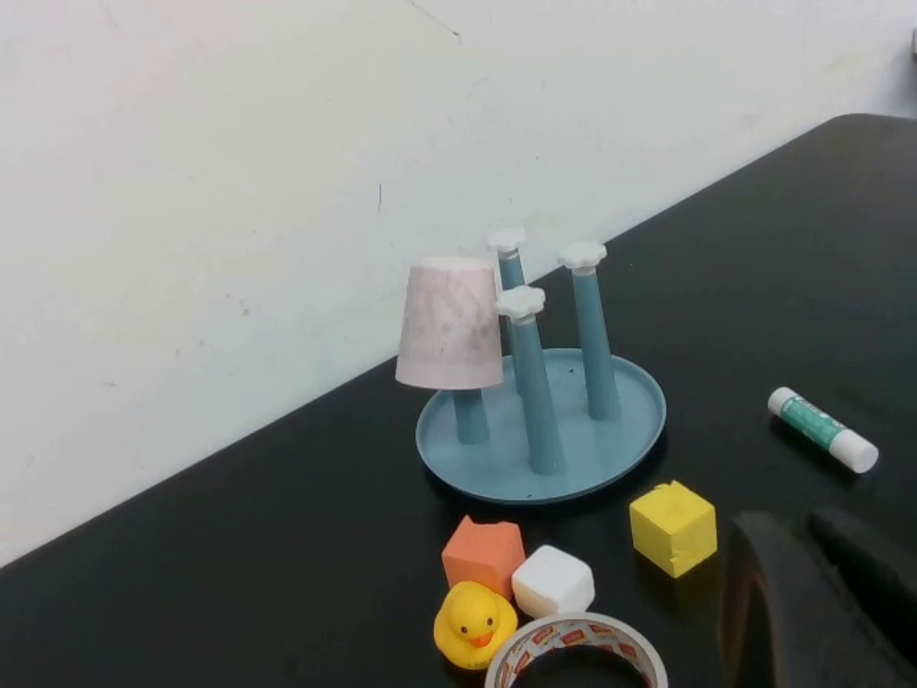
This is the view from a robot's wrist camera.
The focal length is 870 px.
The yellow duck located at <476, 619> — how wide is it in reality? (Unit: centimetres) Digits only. 4
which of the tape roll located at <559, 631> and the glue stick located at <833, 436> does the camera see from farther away glue stick
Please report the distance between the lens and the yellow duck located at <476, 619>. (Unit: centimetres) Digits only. 48
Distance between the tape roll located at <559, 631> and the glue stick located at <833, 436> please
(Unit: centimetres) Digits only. 24
